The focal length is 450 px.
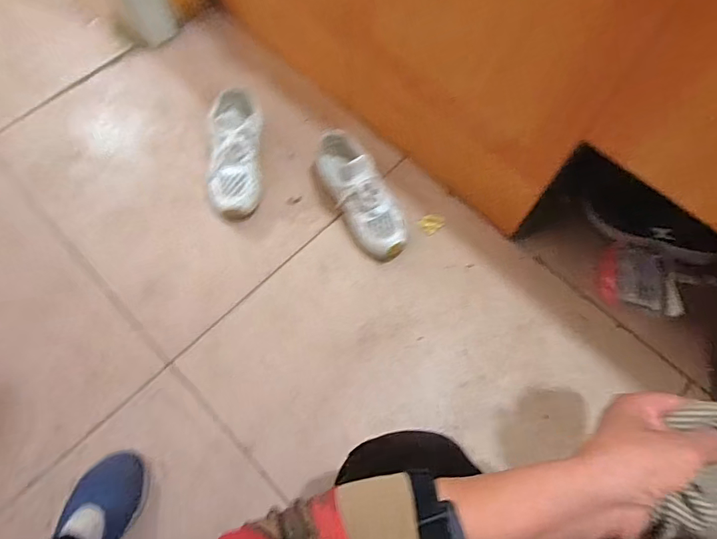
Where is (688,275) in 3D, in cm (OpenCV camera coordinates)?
(54.2, 0.9, 74.2)

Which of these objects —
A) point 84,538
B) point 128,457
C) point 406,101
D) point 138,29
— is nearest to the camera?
point 84,538

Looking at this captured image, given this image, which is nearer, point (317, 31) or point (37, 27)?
point (317, 31)

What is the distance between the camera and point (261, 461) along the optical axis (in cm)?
66.9

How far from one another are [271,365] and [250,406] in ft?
0.227

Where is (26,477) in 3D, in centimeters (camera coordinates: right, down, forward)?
(-47.7, 29.8, 64.7)

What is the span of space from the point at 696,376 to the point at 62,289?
104.7cm

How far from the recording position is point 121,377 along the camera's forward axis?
2.328 ft

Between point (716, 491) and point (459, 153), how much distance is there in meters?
0.568

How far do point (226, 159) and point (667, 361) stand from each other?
80.0cm

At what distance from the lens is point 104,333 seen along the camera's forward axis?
2.400 feet

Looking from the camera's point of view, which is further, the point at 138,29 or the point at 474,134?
the point at 138,29

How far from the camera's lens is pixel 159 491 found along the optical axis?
642 millimetres

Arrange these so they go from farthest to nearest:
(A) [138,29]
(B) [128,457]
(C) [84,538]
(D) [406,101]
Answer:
(A) [138,29] > (D) [406,101] > (B) [128,457] > (C) [84,538]

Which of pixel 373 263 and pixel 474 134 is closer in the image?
pixel 474 134

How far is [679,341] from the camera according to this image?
731 millimetres

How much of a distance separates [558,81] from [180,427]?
696mm

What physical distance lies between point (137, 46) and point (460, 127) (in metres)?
0.728

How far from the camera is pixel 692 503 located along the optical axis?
29.6cm

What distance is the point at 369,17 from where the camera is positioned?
679 millimetres

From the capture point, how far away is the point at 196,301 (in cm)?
75.6

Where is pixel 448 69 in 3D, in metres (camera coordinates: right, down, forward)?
(0.130, -0.287, 0.647)

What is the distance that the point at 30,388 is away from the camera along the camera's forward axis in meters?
0.706
